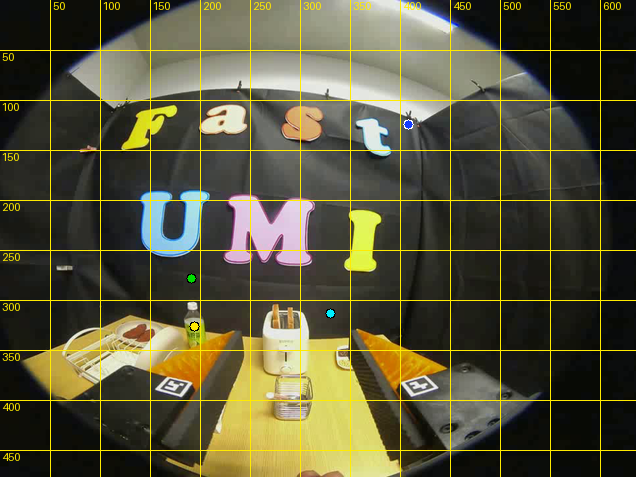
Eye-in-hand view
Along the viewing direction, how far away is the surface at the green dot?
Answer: 0.732 m
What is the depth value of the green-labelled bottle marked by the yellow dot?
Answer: 0.488 m
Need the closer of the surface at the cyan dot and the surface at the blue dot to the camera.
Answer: the surface at the cyan dot
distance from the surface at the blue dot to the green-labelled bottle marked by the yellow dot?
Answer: 1.504 m
